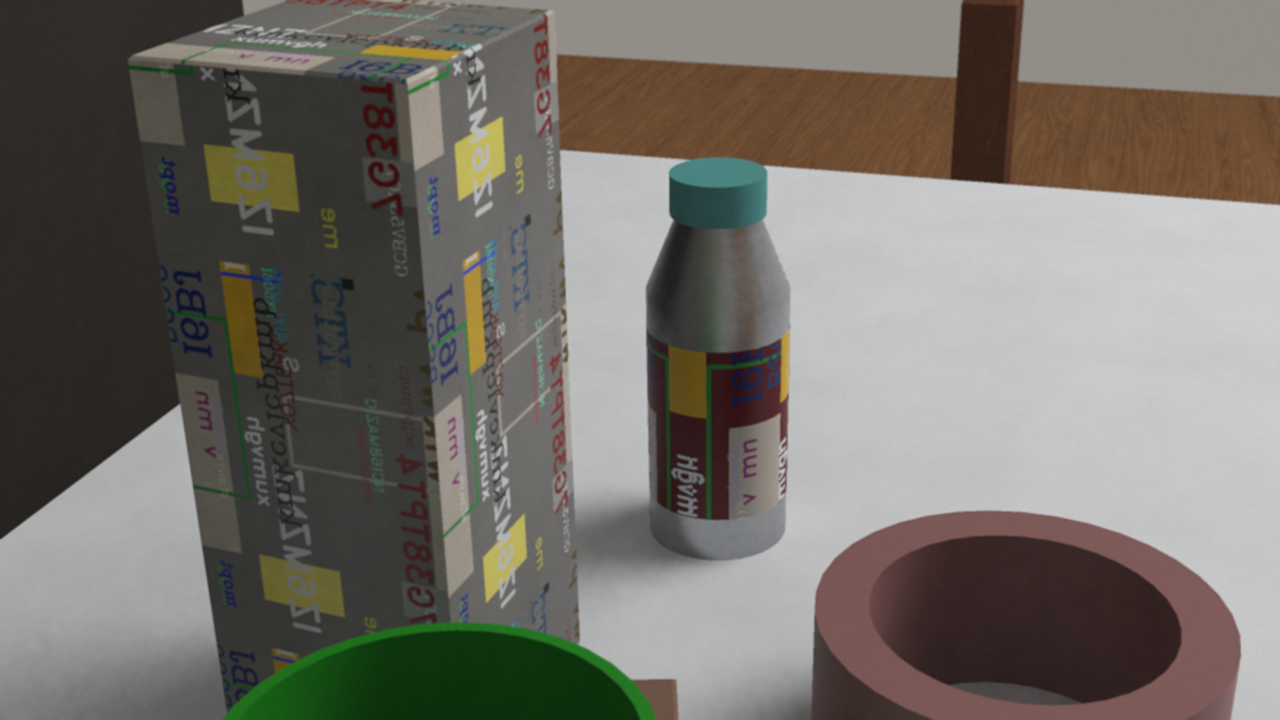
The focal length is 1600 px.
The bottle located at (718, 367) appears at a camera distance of 488 mm.
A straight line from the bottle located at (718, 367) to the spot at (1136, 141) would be 3794 mm long.
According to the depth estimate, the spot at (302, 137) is 340 mm from the camera.
